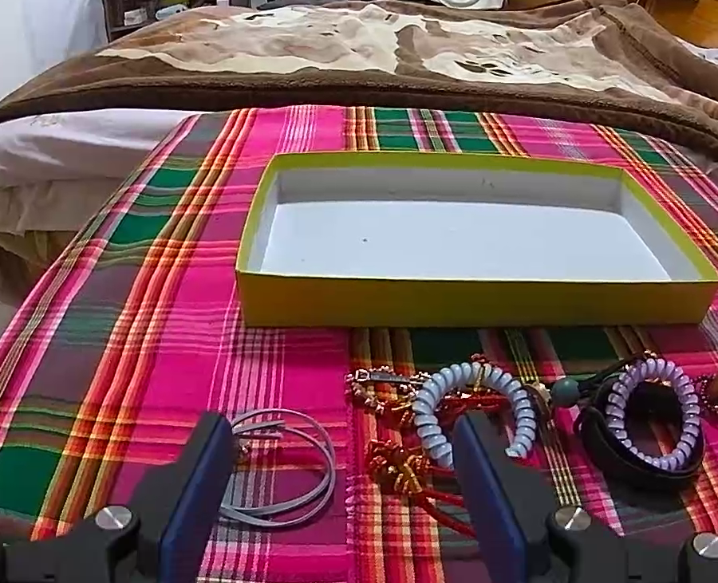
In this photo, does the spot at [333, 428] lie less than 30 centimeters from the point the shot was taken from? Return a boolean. True
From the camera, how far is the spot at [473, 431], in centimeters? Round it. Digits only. 11
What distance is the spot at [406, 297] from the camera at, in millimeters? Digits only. 234
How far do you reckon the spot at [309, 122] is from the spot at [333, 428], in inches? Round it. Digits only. 14
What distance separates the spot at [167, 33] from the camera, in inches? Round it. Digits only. 42
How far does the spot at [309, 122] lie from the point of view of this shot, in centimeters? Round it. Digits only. 48
